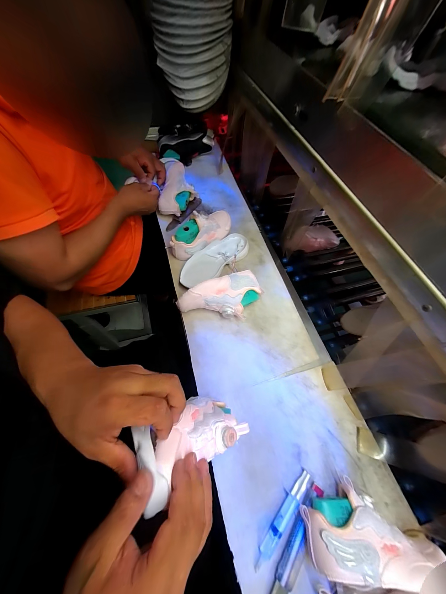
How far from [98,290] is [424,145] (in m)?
0.805

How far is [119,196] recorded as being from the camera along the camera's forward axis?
0.518 m

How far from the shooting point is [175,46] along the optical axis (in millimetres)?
531

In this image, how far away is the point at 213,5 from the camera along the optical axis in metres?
0.478

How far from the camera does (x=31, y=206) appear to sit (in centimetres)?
34.3

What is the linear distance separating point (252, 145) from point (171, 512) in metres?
0.849

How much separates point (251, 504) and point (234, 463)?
57 mm

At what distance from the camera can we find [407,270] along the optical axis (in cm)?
28.8

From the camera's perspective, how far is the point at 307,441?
14.84 inches

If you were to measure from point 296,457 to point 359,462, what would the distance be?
0.115 m

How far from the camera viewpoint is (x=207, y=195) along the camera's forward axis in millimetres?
696

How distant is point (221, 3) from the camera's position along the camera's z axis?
0.484m

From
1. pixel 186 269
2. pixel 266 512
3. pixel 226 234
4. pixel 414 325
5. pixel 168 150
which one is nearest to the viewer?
pixel 414 325

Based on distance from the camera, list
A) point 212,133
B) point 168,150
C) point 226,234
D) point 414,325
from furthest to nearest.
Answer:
point 212,133
point 168,150
point 226,234
point 414,325

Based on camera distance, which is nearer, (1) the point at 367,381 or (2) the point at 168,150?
(1) the point at 367,381

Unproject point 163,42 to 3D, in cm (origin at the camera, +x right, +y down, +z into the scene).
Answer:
(-14.8, -62.7, 51.7)

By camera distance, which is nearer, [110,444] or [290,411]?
[110,444]

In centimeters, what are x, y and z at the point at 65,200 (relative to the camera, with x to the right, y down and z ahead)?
(-32.2, -19.9, 43.1)

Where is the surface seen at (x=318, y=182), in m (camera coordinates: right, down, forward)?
(0.189, -0.226, 0.414)

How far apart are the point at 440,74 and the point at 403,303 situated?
0.444 meters

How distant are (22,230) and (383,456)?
72.8cm

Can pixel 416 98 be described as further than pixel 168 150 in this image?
No

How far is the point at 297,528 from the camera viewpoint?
0.314 m
